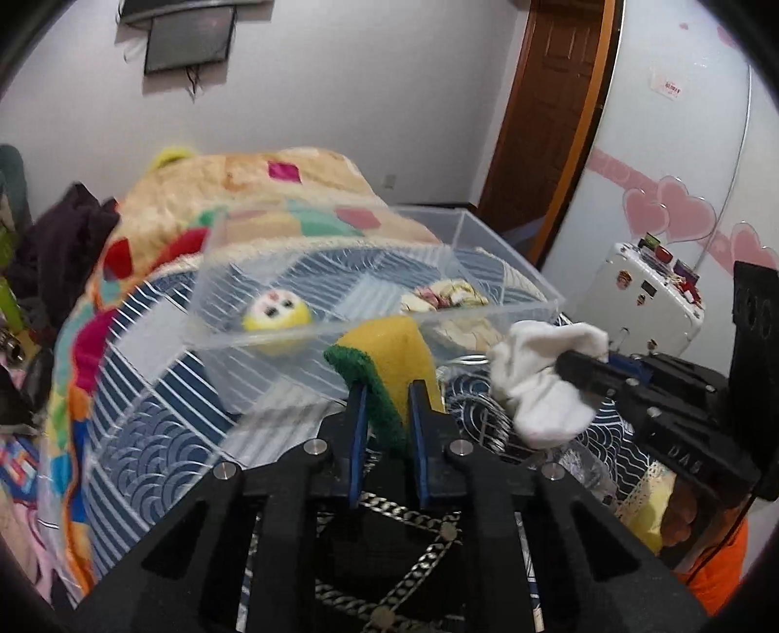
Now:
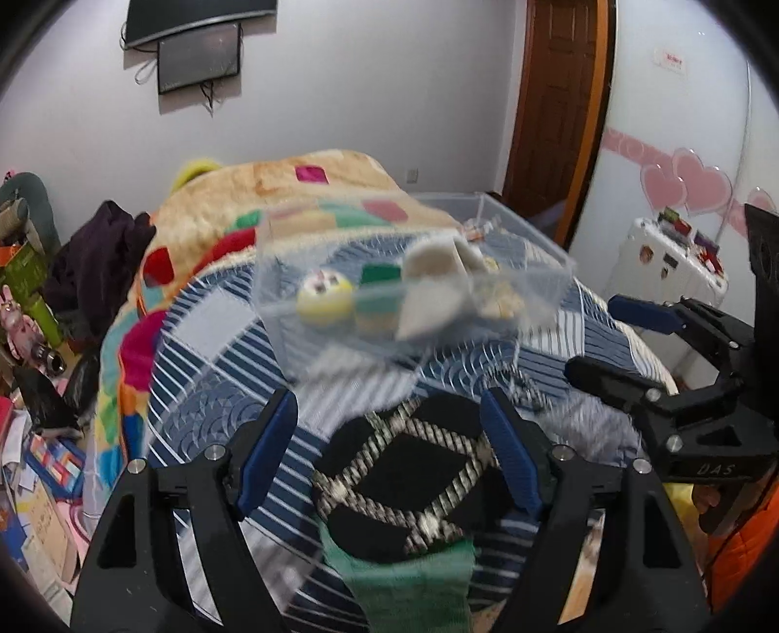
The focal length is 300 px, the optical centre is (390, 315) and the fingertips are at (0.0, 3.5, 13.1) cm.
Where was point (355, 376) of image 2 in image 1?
[307, 415]
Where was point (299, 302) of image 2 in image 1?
[246, 327]
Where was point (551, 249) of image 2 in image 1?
[534, 277]
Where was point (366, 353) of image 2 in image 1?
[320, 390]
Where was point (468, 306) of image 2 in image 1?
[439, 340]
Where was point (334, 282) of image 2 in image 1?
[288, 305]
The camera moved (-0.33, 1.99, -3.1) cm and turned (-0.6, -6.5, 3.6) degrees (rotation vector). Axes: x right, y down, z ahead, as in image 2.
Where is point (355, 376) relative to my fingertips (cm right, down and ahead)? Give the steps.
In image 1: (307, 415)
Lens distortion: too large to triangulate
Estimated depth ≈ 21.5 cm
Right of the camera ≈ -2.6 cm
Down from the camera ≈ 4.5 cm
Offset = (right, down, depth) − fingertips = (-2.6, 4.5, 21.5) − (0.0, 3.5, 13.1) = (-2.6, 1.0, 8.4) cm
If I closed now, would that point be between the fingertips? no
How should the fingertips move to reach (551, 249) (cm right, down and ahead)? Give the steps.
In image 1: (534, 277)
Lens distortion: too large to triangulate
Estimated depth ≈ 24.2 cm
Right of the camera ≈ 14.8 cm
Down from the camera ≈ -6.0 cm
Offset = (right, down, depth) − fingertips = (14.8, -6.0, 24.2) − (0.0, 3.5, 13.1) = (14.8, -9.5, 11.1) cm
If I closed now, would that point be between the fingertips? no
